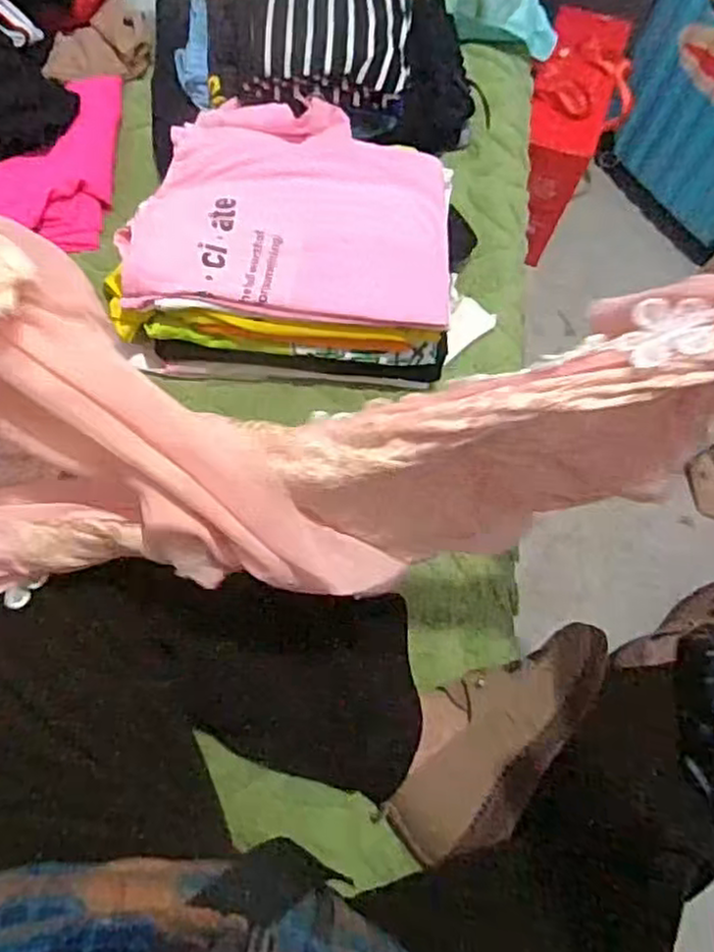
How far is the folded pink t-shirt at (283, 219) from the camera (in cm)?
62.6
